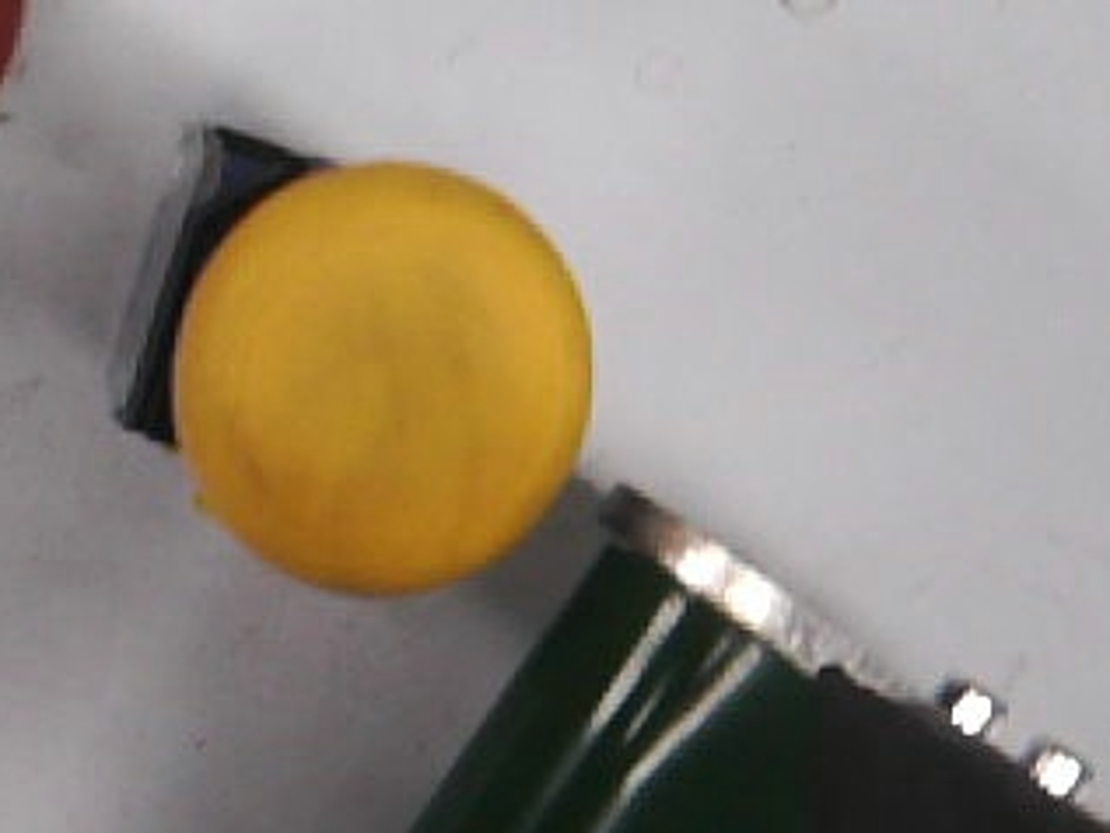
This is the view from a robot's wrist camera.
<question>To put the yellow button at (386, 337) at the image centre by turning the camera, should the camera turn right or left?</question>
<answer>left</answer>
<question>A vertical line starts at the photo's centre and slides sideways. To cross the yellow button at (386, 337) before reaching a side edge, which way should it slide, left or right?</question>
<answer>left</answer>
